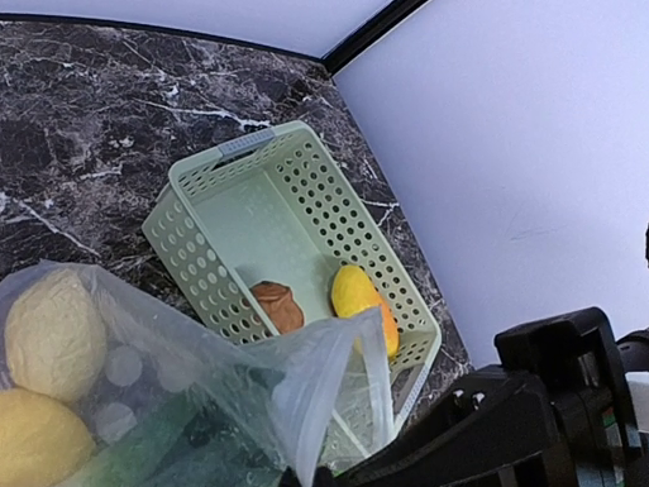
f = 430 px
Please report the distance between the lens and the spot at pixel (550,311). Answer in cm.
I'd say 67.2 centimeters.
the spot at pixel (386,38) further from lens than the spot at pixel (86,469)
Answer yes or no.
Yes
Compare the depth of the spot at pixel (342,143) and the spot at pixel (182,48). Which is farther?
The spot at pixel (342,143), by depth.
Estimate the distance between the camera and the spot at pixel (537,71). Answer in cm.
Maybe 61.9 centimeters.
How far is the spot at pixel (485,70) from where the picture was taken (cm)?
Around 67.1 centimeters.
